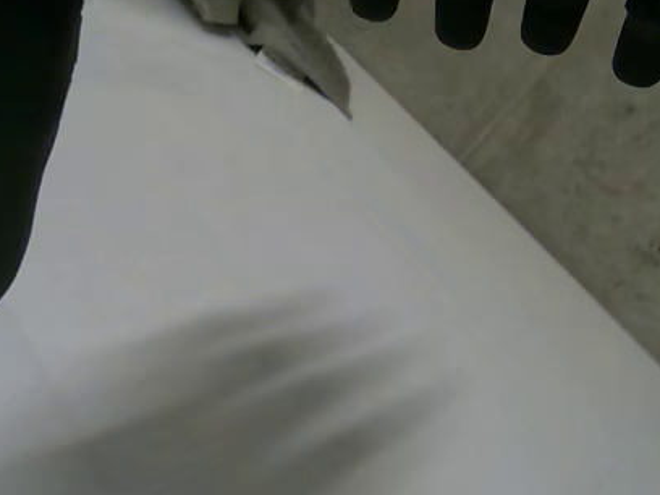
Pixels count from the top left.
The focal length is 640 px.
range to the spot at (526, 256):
0.587m
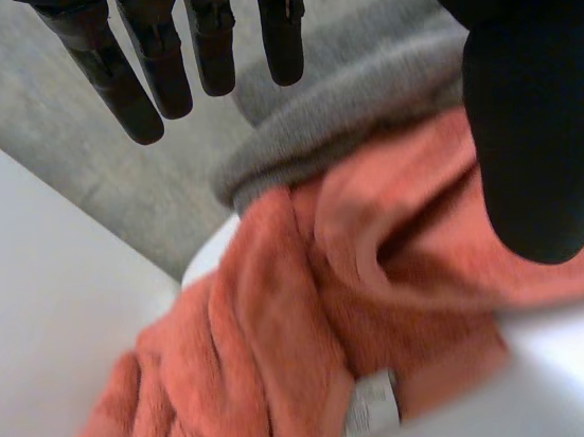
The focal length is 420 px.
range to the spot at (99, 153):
0.453m
